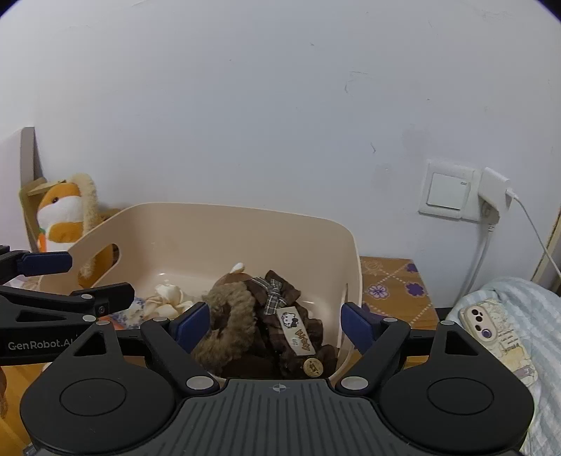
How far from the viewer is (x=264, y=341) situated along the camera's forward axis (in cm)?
19.7

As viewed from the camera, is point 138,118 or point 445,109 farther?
point 138,118

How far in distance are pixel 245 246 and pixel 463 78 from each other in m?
0.401

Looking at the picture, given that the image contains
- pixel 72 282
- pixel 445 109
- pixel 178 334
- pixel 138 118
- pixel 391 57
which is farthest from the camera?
pixel 138 118

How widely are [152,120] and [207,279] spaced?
0.869ft

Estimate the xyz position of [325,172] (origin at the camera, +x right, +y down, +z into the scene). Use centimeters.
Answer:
(6.7, -10.6, 36.5)

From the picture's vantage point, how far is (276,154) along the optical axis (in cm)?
36.0

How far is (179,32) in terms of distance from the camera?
0.874ft

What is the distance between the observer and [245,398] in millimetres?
49

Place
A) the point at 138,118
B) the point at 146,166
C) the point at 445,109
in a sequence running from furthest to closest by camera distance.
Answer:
the point at 146,166, the point at 138,118, the point at 445,109

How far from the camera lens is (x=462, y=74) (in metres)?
0.248

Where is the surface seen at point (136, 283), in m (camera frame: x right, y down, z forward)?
(-0.207, 0.055, 0.337)

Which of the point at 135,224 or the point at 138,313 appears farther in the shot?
the point at 135,224

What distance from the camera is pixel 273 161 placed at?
14.39 inches

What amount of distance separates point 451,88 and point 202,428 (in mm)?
433

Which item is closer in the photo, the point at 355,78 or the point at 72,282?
the point at 72,282

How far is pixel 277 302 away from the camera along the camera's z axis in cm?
22.0

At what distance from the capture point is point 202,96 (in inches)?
12.69

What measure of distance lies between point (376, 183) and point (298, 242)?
164 mm

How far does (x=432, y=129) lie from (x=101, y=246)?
0.477 meters

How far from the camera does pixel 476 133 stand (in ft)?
0.955

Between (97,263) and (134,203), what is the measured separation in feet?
0.546

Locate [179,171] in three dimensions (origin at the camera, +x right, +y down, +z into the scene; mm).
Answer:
(-161, -120, 387)
